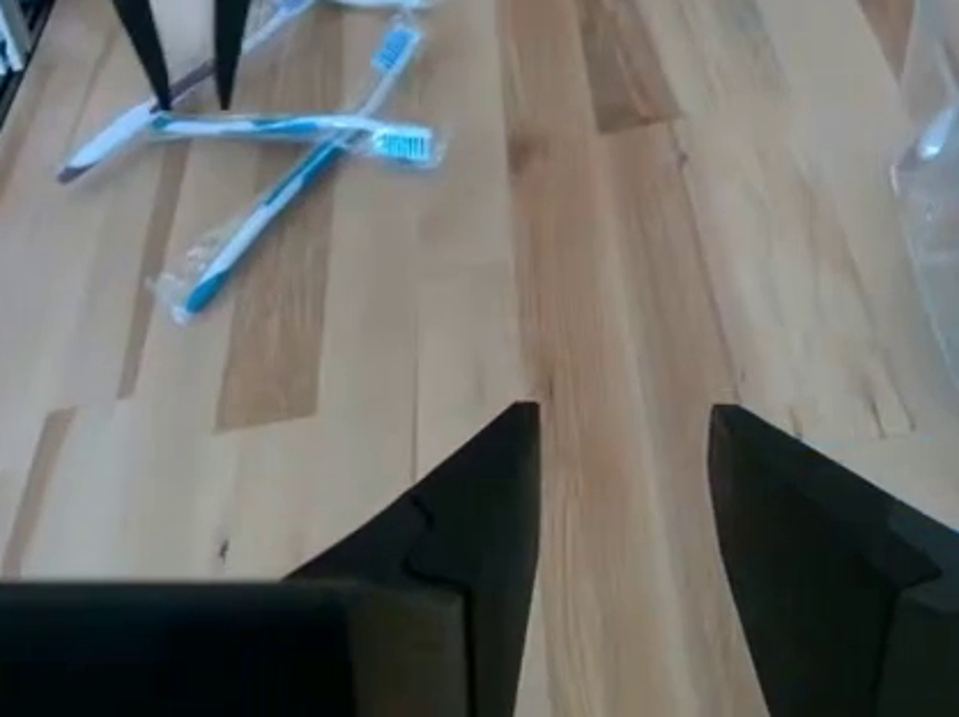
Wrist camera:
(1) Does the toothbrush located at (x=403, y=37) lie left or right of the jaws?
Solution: Left.
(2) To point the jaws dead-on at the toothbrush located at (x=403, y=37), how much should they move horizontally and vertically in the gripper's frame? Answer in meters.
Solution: Left: 0.093 meters and up: 0.050 meters.
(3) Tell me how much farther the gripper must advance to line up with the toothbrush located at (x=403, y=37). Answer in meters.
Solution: 0.332 meters.
